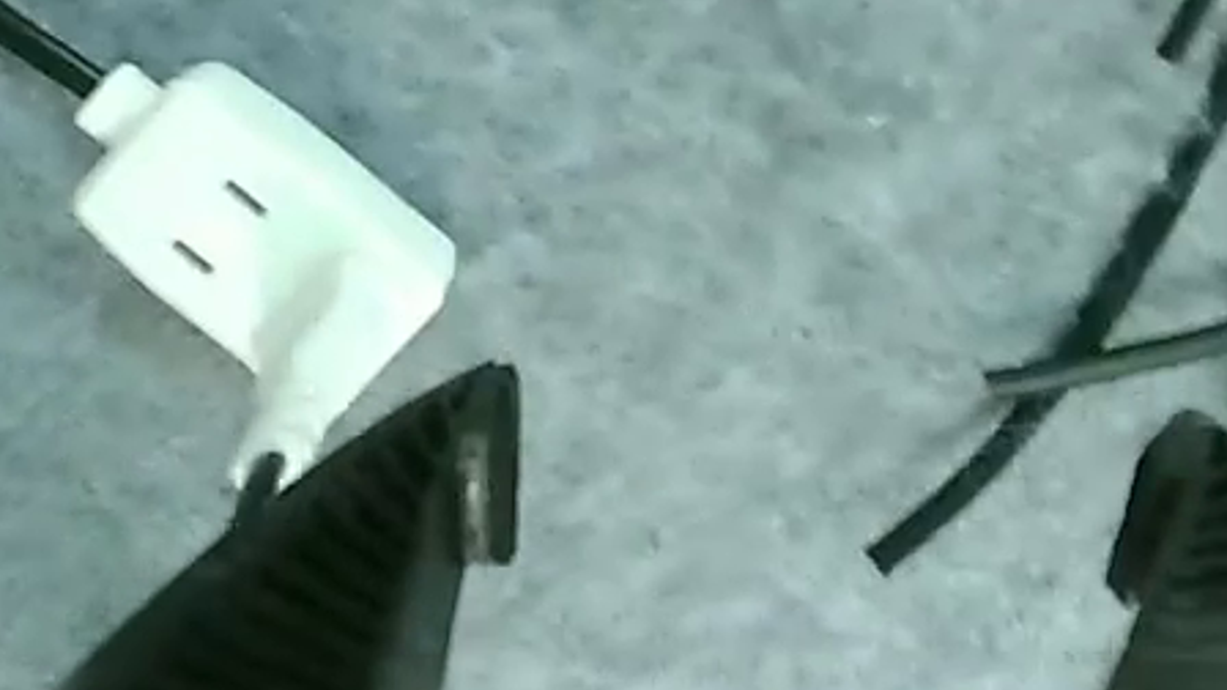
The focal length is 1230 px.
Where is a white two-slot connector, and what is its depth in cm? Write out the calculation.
Location: (261, 239)
Endpoints: (102, 161), (369, 384)
Size in pixels = sqrt((369 - 102)^2 + (384 - 161)^2) = 348 px
True size ≈ 4.8 cm
Distance from the camera = focal length * true size / size in pixels = 1230 * 4.8 / 348 = 17.0 cm
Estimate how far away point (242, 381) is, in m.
0.199
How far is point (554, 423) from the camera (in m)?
0.203
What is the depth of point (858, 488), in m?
0.208
